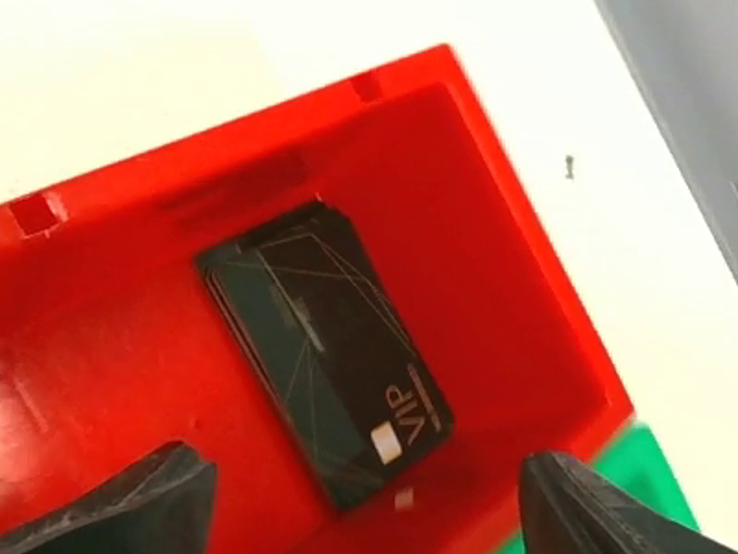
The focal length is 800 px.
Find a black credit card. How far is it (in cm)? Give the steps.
Position in the image: (294, 281)
Opposite edges: (263, 225), (400, 472)
Span in the image = sqrt((400 - 263)**2 + (472 - 225)**2) = 282 px
True span ~ 9.3 cm
Depth = focal length * true span / span in the image = 800 * 9.3 / 282 = 26.4 cm
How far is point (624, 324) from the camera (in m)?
0.356
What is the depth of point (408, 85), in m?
0.212
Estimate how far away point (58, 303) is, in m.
0.222
